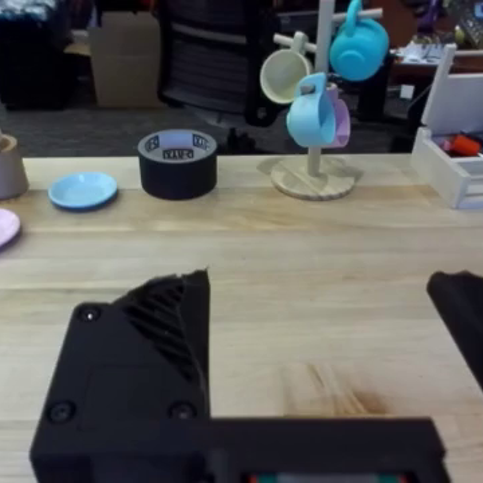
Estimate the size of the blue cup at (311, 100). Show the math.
Physical size ≈ 7.3 cm
Edges: (311, 75), (311, 146)
Size in pixels = 146 - 75 = 71 px
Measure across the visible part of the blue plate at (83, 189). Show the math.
Physical size ≈ 7.9 cm
Edges: (48, 190), (116, 190)
Size in pixels = 116 - 48 = 68 px
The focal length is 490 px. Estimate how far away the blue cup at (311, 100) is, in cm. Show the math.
Distance = focal length * physical size / size in pixels = 490 * 7.3 / 71 = 50.4 cm
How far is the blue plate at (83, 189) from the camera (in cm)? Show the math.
Distance = focal length * physical size / size in pixels = 490 * 7.9 / 68 = 56.9 cm
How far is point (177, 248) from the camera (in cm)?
49.3
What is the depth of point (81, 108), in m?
3.088
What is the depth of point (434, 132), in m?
0.605
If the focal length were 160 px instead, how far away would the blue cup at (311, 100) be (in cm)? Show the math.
Distance = focal length * physical size / size in pixels = 160 * 7.3 / 71 = 16.5 cm
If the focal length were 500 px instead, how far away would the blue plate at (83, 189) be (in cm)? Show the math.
Distance = focal length * physical size / size in pixels = 500 * 7.9 / 68 = 58.1 cm
